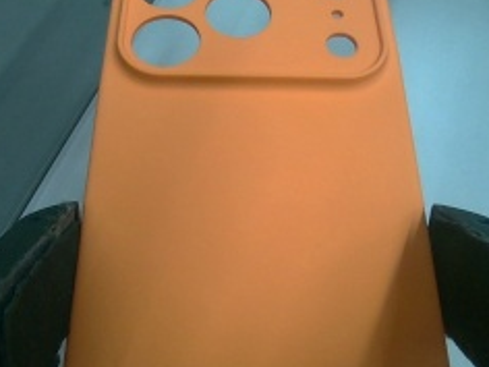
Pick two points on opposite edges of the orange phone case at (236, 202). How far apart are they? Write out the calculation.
Physical size: about 6.5 cm
Opposite edges: (85, 202), (421, 202)
Size in pixels = 421 - 85 = 336 px
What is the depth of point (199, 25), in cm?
10.2
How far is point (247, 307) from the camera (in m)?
0.080
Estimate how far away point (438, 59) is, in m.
0.206
